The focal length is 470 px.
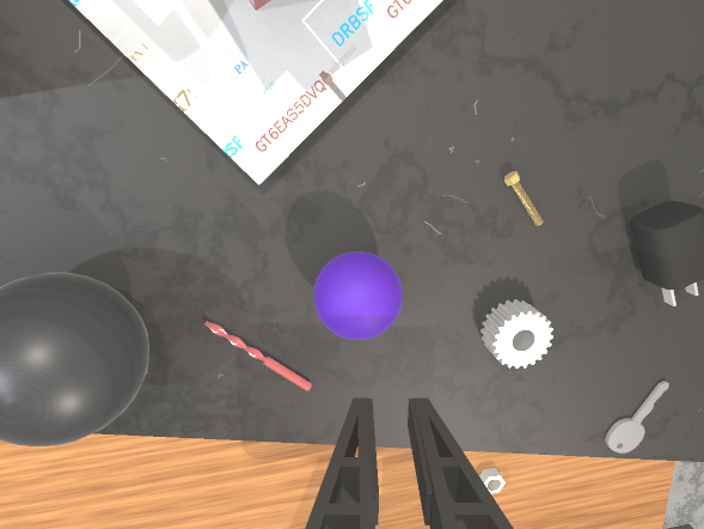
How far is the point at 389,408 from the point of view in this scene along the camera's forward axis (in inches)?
10.12

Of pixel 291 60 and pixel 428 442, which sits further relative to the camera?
pixel 291 60

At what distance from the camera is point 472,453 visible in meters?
0.277

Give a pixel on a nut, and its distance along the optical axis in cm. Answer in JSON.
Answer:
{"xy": [495, 478], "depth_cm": 27.7}

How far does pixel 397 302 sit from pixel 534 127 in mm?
105

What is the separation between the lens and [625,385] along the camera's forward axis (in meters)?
0.277

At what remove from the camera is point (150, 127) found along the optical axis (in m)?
0.195

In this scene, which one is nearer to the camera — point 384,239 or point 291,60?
point 291,60

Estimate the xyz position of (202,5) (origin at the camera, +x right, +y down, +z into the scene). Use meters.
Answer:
(-0.054, -0.094, 0.172)

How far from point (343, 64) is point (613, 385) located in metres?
0.236

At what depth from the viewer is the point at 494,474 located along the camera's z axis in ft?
0.910

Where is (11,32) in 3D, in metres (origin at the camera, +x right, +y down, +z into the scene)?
(-0.128, -0.087, 0.178)

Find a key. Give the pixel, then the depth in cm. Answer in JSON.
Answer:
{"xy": [631, 427], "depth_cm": 28.5}

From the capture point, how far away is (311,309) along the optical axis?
0.760 feet

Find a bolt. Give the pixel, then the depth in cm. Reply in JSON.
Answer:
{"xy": [522, 196], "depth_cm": 22.5}

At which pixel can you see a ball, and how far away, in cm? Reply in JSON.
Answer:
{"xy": [357, 296], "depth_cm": 19.1}

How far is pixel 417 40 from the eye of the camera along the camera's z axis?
0.200 metres

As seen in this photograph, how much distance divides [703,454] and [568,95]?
25.6cm

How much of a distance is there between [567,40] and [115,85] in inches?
7.58

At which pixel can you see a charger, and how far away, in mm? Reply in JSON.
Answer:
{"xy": [673, 247], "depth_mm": 222}

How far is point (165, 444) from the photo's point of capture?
244 millimetres

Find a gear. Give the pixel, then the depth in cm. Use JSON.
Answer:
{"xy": [525, 341], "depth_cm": 24.5}

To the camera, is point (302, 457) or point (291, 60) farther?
point (302, 457)
